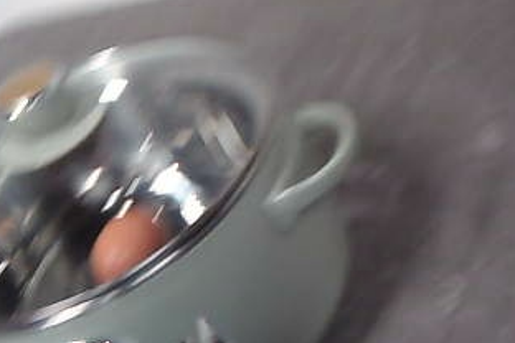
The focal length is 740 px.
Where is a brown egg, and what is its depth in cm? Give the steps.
Location: (134, 234)
Endpoints: (92, 263), (155, 221)
Size in pixels = sqrt((155 - 92)^2 + (263 - 221)^2) = 76 px
True size: about 4.5 cm
Distance from the camera = focal length * true size / size in pixels = 740 * 4.5 / 76 = 43.8 cm
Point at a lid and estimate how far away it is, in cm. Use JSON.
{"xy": [38, 188], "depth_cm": 48.7}
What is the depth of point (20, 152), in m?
0.393
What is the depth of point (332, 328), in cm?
43.6
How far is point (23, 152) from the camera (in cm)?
39.2
